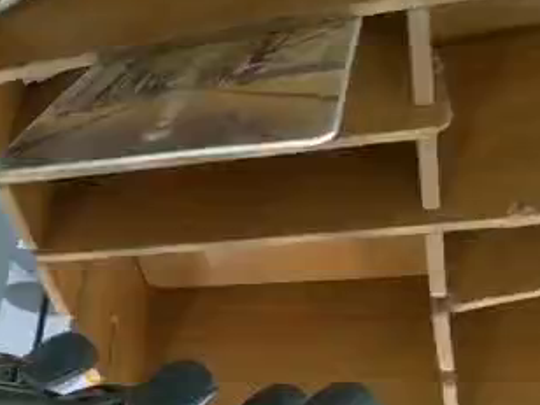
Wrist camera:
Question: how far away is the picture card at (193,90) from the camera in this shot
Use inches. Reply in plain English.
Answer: Its depth is about 5.0 inches.

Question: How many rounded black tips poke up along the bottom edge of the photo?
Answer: Four rounded black tips

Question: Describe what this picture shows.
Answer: A tilted view of a brown wooden shelving unit with a flat picture-printed board on an upper shelf and rounded black gripper tips along the bottom edge.

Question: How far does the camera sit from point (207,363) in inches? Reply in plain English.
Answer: 9.5 inches from the camera.

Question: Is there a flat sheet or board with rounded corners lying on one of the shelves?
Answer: Yes, a flat sheet or board with rounded corners is lying on an upper shelf.

